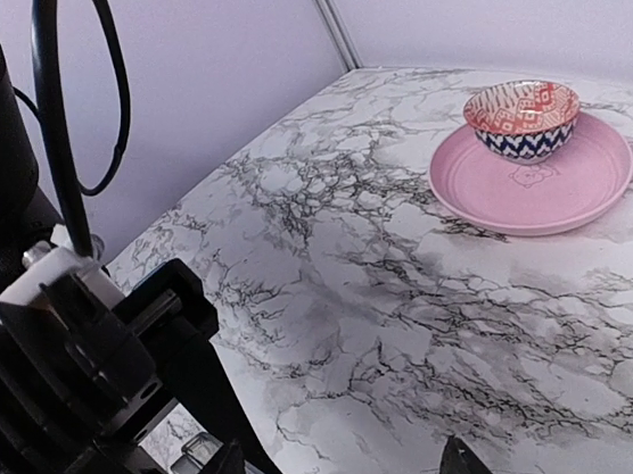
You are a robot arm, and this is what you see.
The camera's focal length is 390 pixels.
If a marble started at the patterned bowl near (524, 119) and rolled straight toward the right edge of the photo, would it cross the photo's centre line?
no
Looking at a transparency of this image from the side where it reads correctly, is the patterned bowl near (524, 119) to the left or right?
right
